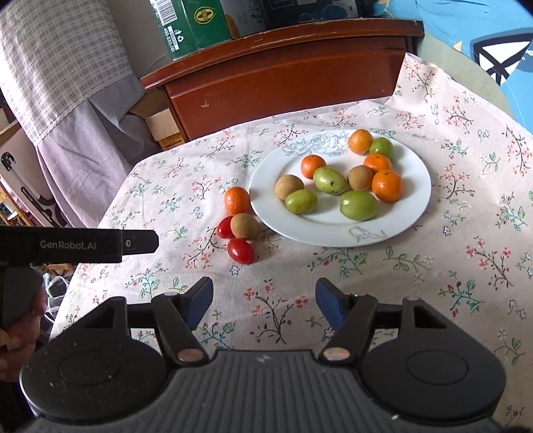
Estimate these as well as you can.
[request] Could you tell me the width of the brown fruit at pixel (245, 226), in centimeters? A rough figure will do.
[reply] 3 centimeters
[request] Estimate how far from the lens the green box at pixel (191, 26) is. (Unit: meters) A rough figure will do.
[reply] 0.29 meters
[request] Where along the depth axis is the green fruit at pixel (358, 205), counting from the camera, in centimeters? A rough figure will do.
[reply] 21 centimeters
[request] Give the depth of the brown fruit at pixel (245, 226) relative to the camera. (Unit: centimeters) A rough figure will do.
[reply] 24 centimeters
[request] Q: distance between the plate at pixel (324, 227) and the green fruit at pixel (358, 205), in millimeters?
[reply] 37 millimeters
